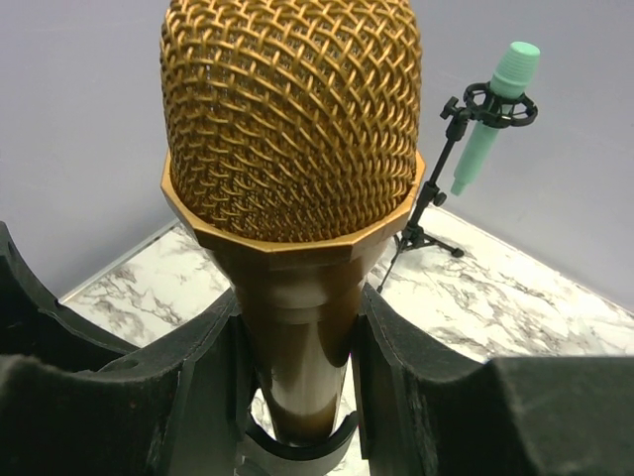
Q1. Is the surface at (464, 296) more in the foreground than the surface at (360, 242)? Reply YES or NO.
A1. NO.

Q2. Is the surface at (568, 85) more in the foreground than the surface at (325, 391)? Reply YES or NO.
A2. NO.

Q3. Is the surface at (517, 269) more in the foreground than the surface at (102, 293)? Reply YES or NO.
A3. NO.

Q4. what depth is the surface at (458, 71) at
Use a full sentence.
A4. The surface at (458, 71) sits 614 mm from the camera.

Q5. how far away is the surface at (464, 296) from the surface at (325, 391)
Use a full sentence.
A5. The distance from the surface at (325, 391) to the surface at (464, 296) is 559 mm.

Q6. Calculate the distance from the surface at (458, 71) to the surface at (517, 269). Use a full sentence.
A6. In the real scene, the surface at (458, 71) and the surface at (517, 269) are separated by 354 mm, point to point.

